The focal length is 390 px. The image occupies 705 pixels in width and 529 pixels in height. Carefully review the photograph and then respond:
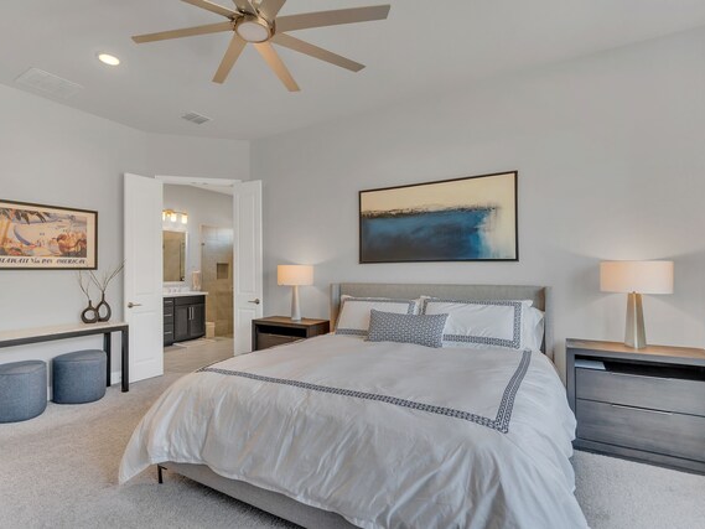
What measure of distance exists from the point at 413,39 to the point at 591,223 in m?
2.00

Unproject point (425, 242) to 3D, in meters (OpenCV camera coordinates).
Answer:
(0.72, -0.22, 3.88)

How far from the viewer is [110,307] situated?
4.28m

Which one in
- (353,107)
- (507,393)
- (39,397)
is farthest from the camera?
(353,107)

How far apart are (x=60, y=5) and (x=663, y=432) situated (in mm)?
4683

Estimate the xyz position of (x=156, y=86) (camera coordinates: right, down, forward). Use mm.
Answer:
(-1779, -1620, 3458)

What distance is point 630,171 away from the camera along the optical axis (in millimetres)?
3066

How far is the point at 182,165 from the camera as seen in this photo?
4758 mm

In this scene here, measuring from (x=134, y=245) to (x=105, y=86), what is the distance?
1.70m

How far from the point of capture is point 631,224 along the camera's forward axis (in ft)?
10.1

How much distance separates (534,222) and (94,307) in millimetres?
4482

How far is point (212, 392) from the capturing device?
6.66 ft

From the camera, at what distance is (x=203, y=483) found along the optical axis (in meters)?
2.09

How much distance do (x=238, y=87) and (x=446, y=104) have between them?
1974 millimetres

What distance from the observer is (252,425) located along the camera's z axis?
185cm

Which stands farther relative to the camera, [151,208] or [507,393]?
[151,208]

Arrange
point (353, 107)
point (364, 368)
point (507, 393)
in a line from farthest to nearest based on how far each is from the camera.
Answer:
1. point (353, 107)
2. point (364, 368)
3. point (507, 393)

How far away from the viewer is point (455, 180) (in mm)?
3726

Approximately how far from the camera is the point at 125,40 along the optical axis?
2.77m

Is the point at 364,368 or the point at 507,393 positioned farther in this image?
the point at 364,368

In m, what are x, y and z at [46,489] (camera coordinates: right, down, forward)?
(-1.75, 1.29, 2.16)

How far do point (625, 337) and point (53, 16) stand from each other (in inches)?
179

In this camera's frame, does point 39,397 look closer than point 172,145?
Yes
